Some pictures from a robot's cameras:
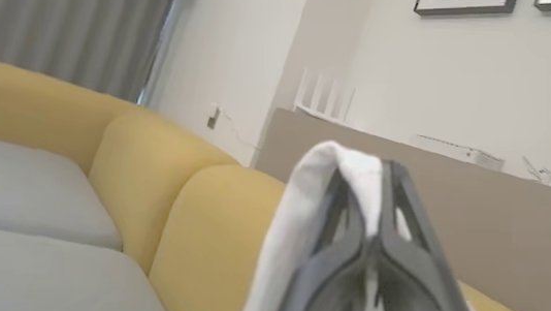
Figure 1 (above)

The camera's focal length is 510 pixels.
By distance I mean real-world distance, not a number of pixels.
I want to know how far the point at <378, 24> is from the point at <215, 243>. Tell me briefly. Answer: About 112 cm apart.
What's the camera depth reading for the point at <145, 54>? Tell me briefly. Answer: Its depth is about 358 cm.
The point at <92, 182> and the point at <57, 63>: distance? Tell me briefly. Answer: I get 127 cm.
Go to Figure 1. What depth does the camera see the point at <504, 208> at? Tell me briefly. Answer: About 92 cm from the camera.
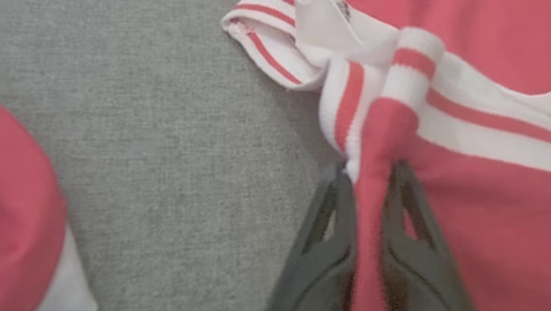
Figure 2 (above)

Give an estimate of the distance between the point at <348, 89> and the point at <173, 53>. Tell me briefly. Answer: Looks like 9 cm.
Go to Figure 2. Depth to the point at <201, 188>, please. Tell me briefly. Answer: Close to 15 cm.
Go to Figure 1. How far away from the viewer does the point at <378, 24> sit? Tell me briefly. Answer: I'd say 190 cm.
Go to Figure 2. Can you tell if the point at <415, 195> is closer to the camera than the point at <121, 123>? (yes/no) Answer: yes
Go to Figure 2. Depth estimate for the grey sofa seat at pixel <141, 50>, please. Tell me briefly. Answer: Maybe 19 cm.
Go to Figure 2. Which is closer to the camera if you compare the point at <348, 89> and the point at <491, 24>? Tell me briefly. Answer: the point at <348, 89>
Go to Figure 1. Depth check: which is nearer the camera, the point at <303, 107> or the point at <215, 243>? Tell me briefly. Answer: The point at <215, 243> is the nearer one.
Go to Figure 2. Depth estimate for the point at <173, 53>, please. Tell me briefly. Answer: Around 19 cm.
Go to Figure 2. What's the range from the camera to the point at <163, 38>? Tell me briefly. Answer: Somewhere near 19 cm.
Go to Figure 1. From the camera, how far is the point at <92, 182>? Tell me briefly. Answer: 244 cm or so.
